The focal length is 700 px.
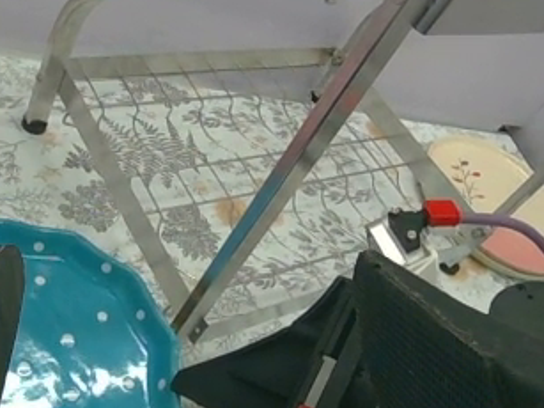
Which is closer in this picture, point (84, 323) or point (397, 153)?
point (84, 323)

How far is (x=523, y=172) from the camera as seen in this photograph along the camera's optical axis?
3.132 feet

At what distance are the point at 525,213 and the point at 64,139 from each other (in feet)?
1.808

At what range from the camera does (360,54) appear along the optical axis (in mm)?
328

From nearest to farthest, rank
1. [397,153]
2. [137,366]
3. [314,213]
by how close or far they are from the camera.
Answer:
[137,366]
[314,213]
[397,153]

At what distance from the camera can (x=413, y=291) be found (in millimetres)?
117

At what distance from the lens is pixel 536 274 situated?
826 mm

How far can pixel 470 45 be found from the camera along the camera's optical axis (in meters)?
0.914

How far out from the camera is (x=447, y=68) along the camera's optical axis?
93.5 centimetres

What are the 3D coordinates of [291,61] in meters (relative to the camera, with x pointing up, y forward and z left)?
(0.165, 0.807, -0.022)

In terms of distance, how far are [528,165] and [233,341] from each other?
25.97 inches

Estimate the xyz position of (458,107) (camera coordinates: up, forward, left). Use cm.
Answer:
(13.6, 100.3, -25.8)

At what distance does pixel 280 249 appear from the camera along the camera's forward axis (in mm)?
686

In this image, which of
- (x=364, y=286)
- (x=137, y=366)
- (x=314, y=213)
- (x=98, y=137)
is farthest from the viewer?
(x=314, y=213)

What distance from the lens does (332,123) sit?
358mm

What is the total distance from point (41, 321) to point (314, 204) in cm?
38.5

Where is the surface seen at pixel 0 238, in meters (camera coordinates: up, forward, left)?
(-0.023, 0.440, 0.177)

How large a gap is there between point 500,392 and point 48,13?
27.27 inches

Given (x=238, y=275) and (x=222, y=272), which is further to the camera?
(x=238, y=275)

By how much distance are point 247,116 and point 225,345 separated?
302 mm

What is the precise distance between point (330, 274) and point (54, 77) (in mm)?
323

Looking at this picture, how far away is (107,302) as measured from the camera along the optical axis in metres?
0.451

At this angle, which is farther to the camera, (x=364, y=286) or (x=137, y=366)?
(x=137, y=366)
